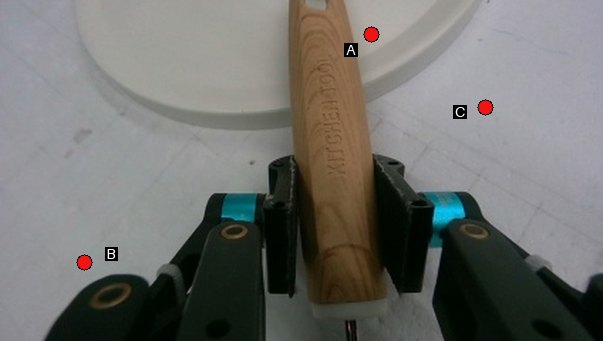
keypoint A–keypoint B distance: 13.8 cm
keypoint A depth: 11.7 cm
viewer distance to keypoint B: 11.5 cm
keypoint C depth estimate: 10.9 cm
